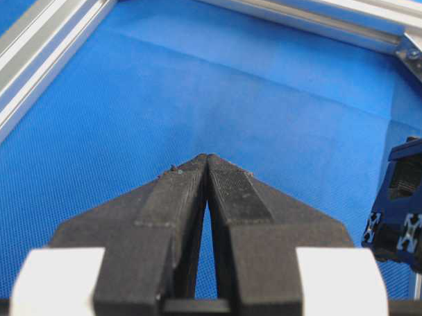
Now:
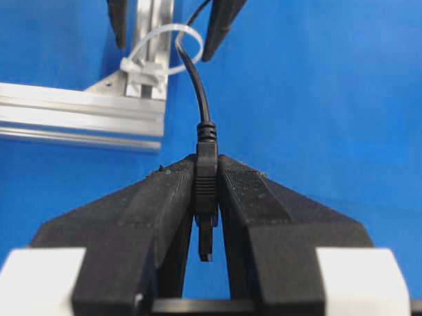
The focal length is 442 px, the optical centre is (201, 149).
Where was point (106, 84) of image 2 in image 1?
out of view
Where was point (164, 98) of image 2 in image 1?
out of view
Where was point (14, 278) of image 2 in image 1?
on the gripper
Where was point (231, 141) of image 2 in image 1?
out of view
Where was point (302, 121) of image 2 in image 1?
out of view
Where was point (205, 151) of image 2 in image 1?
moved
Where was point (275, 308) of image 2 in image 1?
on the gripper
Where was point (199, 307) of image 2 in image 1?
on the gripper
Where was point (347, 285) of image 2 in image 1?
on the gripper
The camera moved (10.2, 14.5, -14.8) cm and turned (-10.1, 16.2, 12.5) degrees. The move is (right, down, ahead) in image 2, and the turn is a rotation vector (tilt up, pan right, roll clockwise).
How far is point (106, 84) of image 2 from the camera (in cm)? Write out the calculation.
Match in image 1: out of view, so can't triangulate
Depth ≈ 32.4 cm
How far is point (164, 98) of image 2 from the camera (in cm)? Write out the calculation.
Match in image 1: out of view, so can't triangulate
Depth ≈ 32.0 cm
